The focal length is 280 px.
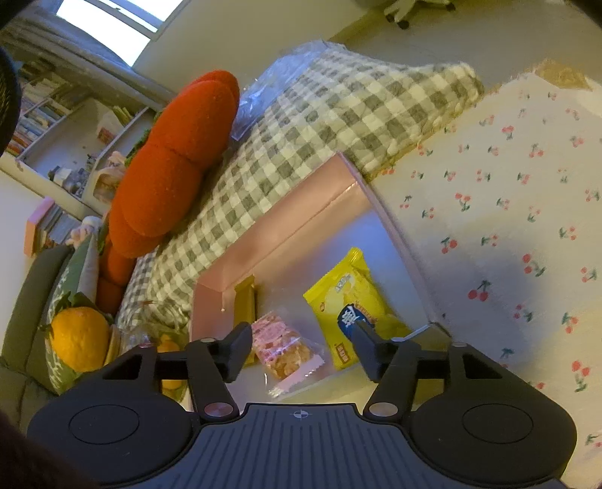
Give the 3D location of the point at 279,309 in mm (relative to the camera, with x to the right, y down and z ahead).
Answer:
(-24, 52, 293)

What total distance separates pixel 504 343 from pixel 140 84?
7.239 ft

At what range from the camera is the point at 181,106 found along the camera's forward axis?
333 millimetres

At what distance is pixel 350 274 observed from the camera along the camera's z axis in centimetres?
21.2

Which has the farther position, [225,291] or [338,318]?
[225,291]

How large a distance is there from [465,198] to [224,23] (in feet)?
6.953

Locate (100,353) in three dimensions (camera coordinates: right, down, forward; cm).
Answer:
(-27.9, 13.0, 30.0)

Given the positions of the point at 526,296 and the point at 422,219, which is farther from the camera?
the point at 422,219

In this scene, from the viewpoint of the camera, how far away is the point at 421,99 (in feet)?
0.786

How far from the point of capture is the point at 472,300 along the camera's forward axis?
0.528 feet

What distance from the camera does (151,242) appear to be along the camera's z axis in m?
0.411

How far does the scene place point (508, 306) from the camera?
0.461ft

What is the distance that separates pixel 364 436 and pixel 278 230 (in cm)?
28.8

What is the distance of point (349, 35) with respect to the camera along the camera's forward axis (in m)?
1.544

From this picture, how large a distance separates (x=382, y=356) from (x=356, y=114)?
0.255 m

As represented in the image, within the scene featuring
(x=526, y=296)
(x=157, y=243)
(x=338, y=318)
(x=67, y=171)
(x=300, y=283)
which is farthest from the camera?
(x=67, y=171)

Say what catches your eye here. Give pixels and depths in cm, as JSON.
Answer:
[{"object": "gold bar", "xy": [247, 301], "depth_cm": 31.6}, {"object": "yellow packet", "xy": [352, 301], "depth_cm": 20.0}, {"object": "cherry-print tablecloth", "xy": [508, 196], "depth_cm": 16.7}]

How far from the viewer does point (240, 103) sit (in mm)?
503
